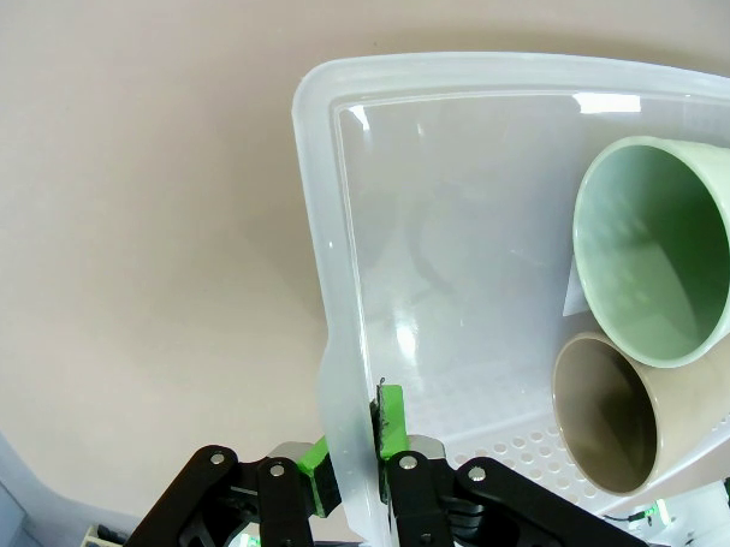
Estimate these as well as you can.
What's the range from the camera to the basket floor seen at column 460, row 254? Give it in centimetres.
19.7cm
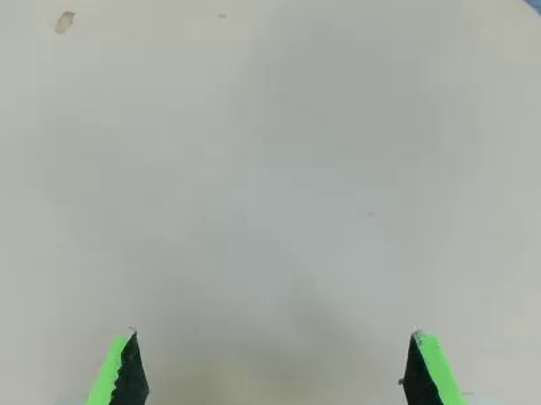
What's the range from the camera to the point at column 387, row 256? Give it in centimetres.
26.6cm
